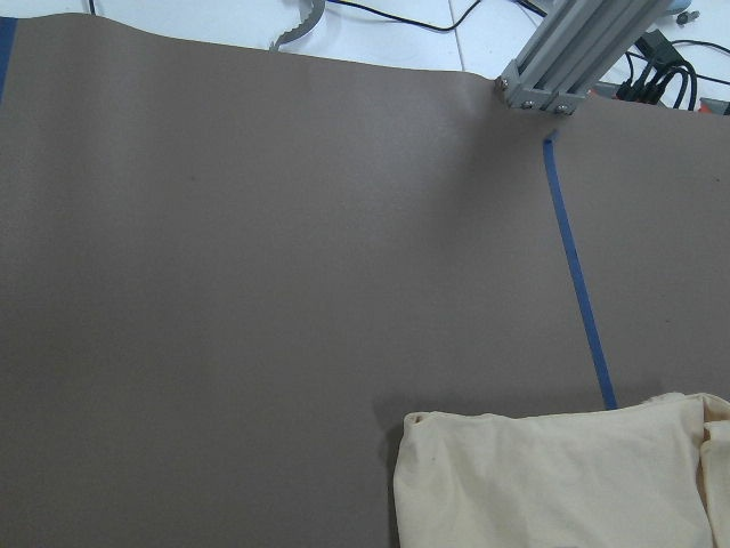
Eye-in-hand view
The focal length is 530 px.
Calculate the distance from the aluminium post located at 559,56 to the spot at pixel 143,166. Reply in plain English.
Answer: approx 0.309 metres
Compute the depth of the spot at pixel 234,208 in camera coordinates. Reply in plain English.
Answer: 0.338 metres.
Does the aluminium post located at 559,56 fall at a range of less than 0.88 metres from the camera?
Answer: yes
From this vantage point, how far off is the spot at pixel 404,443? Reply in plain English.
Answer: It's 0.301 metres away.
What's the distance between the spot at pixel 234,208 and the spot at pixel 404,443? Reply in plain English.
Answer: approx 0.178 metres
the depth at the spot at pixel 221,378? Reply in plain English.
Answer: Estimated at 0.297 metres.
